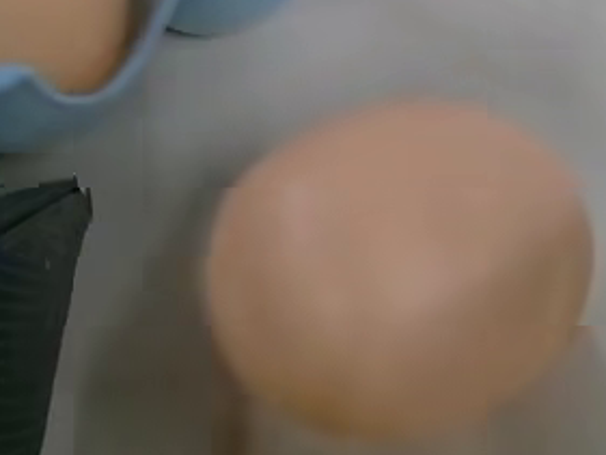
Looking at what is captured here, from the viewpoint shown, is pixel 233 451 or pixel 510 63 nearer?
pixel 233 451

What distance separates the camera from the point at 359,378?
3.64 inches

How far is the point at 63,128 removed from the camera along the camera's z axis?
0.127 m

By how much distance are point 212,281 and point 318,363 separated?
0.68 inches

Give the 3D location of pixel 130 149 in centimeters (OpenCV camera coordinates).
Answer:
(-2.9, -1.3, 14.2)

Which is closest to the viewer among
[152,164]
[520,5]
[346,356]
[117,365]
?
[346,356]

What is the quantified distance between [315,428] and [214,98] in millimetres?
71

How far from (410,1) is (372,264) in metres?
0.096

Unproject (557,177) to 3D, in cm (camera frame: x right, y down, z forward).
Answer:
(3.1, -0.6, 10.3)

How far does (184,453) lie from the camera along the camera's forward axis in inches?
4.23

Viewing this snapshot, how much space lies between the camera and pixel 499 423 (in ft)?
0.366

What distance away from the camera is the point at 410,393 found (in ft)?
0.308

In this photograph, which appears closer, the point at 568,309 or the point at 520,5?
the point at 568,309

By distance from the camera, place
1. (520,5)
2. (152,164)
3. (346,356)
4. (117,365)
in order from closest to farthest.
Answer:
(346,356) → (117,365) → (152,164) → (520,5)

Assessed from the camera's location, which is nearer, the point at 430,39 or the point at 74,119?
the point at 74,119

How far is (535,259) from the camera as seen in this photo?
9.7 centimetres

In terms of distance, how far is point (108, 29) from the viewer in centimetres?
12.3

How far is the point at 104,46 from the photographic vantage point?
0.122 m

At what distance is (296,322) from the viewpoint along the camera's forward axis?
0.304ft

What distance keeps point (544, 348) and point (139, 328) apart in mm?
53

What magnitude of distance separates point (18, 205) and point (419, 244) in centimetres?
4.2

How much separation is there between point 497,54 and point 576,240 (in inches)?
2.74

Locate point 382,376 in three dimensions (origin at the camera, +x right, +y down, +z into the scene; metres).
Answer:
(0.009, 0.016, 0.092)
